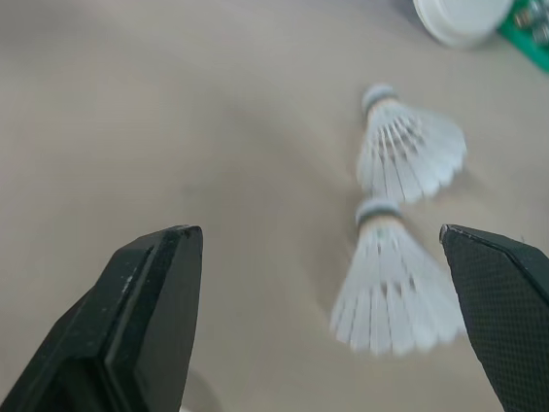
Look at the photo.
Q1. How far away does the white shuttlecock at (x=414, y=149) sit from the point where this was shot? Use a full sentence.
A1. In camera coordinates, the white shuttlecock at (x=414, y=149) has a depth of 8.6 in.

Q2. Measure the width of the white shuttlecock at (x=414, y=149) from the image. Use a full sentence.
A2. The width across the white shuttlecock at (x=414, y=149) works out to 2.3 in.

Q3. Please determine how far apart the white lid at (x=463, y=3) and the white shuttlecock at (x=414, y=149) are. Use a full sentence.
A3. The straight-line distance between the white lid at (x=463, y=3) and the white shuttlecock at (x=414, y=149) is 6.8 in.

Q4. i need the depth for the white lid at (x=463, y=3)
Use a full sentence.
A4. The range from the camera to the white lid at (x=463, y=3) is 12.0 in.

